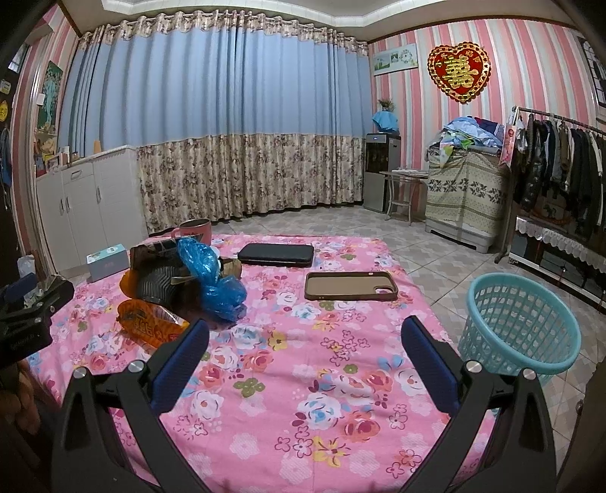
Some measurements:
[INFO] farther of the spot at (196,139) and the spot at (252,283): The spot at (196,139).
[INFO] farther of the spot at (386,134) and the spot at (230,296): The spot at (386,134).
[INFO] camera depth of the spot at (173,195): 6.9 feet.
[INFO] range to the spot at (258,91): 7.0 feet.
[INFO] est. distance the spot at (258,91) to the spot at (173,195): 4.8 feet.
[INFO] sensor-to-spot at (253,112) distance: 7.3 feet.
